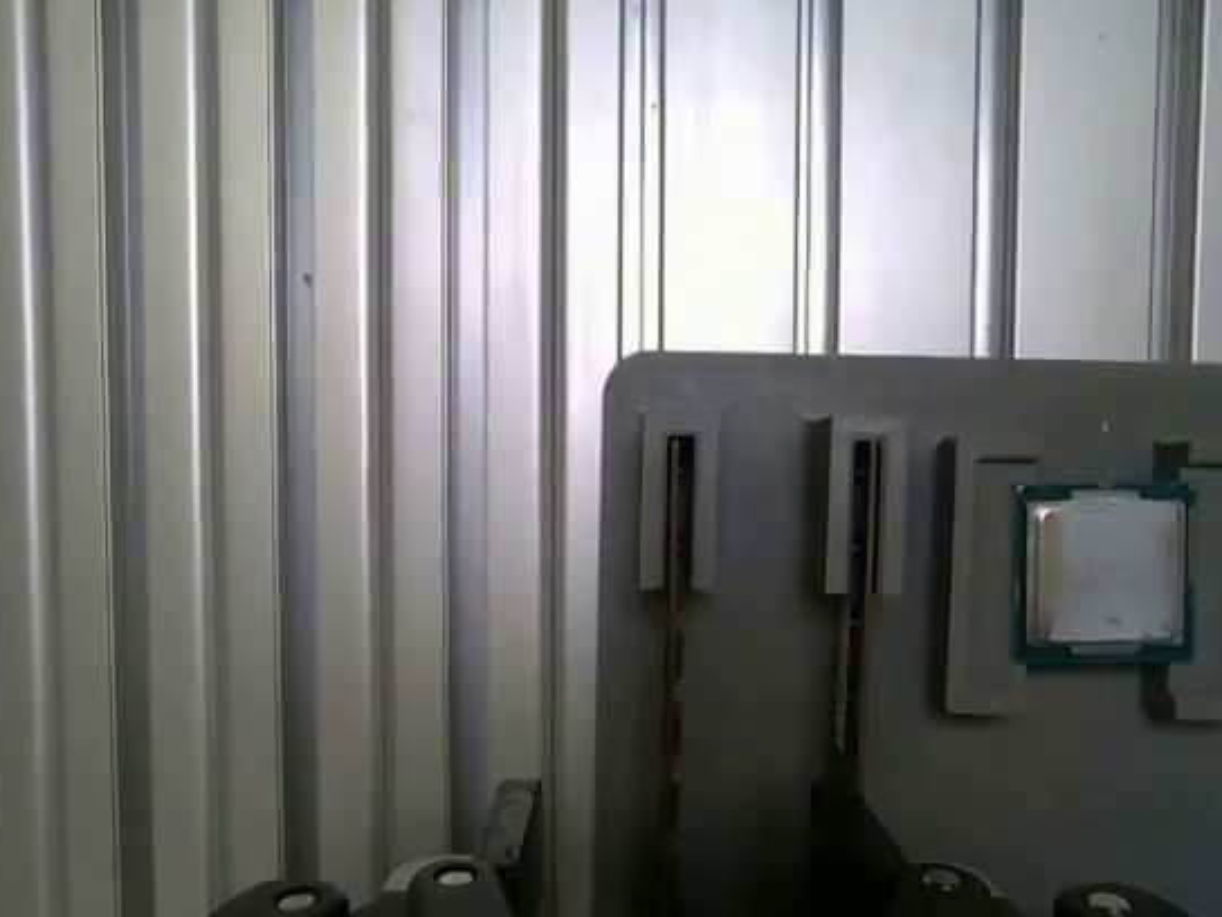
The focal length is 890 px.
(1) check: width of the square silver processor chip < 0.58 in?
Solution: nope
